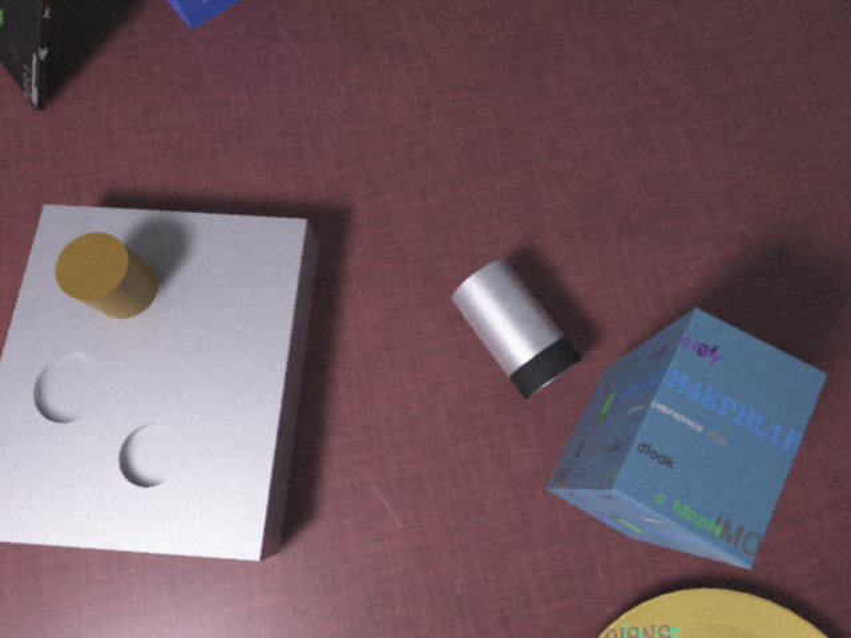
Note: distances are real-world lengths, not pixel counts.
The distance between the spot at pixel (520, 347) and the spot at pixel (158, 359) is 6.5 in.
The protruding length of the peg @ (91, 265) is 1.1 in.
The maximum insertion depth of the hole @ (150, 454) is 0.2 in.
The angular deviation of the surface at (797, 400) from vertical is 90 deg.
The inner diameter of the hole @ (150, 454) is 1.1 in.
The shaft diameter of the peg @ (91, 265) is 1.2 in.
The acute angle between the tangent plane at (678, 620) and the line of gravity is 68 deg.
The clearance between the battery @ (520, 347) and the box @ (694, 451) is 0.6 in.
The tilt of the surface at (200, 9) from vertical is 0 deg.
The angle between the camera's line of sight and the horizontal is 74 deg.
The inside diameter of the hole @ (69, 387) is 1.3 in.
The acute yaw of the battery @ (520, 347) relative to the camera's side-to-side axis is 56 deg.
